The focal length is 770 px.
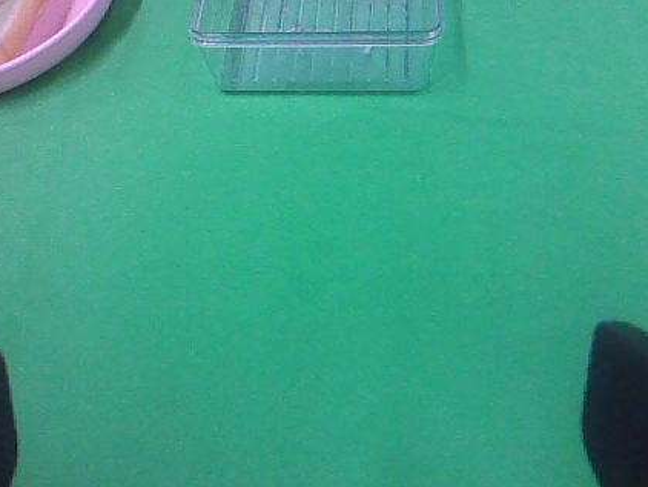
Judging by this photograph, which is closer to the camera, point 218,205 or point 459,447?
point 459,447

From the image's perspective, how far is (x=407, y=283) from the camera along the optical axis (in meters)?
0.362

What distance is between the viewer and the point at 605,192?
0.380m

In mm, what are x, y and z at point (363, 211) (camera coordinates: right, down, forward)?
(19, -16, 383)

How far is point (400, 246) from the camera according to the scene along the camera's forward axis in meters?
0.372

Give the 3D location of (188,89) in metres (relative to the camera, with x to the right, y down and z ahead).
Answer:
(-0.078, -0.088, 0.431)

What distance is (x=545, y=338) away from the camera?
345 millimetres

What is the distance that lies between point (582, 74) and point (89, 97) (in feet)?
0.899

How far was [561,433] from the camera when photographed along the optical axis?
325 millimetres

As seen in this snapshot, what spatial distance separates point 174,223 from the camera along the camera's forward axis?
387 millimetres

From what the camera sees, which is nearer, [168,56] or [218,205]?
[218,205]

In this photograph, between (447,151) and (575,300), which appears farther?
(447,151)

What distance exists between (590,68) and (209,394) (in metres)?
0.264

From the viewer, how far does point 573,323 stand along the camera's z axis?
348 millimetres

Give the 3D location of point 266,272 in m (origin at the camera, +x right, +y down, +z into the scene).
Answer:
(-0.028, 0.014, 0.369)

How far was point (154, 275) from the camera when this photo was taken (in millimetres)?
372

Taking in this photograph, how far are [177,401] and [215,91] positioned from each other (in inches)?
7.05

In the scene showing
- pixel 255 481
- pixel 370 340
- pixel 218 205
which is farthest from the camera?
pixel 218 205

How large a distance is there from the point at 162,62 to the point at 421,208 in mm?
180

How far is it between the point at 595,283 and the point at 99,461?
9.09 inches

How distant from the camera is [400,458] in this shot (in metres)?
0.323

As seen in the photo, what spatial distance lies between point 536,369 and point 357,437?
82 millimetres

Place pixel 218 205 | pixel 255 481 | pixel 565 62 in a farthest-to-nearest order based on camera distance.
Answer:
pixel 565 62 > pixel 218 205 > pixel 255 481
